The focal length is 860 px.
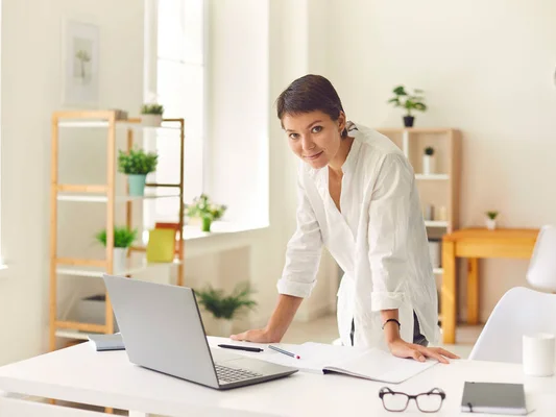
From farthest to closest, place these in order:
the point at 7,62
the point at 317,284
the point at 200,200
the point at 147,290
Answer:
the point at 317,284, the point at 200,200, the point at 7,62, the point at 147,290

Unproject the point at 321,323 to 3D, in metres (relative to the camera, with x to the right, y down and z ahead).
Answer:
(0.34, 0.88, 6.54)

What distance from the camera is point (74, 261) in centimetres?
401

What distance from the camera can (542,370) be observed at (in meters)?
1.95

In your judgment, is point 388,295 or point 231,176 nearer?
point 388,295

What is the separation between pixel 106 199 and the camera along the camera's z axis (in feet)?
12.9

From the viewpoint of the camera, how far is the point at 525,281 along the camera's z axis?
21.2 feet

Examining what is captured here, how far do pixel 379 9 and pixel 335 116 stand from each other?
4875 mm

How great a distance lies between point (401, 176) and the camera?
7.67 feet

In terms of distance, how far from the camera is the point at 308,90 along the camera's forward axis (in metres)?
2.16

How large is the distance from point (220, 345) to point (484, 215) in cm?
459

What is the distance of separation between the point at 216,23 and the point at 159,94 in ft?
3.40

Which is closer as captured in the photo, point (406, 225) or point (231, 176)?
point (406, 225)

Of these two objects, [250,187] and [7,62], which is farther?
[250,187]

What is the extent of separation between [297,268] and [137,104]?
2.47m

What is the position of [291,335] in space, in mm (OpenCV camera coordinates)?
(96, 896, 6047)

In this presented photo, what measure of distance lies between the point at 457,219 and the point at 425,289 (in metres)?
4.18

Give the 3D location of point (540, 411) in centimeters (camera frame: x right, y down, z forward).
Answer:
(52, 40, 169)

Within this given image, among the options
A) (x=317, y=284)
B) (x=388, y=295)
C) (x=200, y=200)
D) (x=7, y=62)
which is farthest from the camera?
(x=317, y=284)

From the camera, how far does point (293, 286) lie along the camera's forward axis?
247 cm

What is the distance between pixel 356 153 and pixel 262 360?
67cm

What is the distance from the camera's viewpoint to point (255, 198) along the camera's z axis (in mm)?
6378

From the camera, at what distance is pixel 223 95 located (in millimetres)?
6343
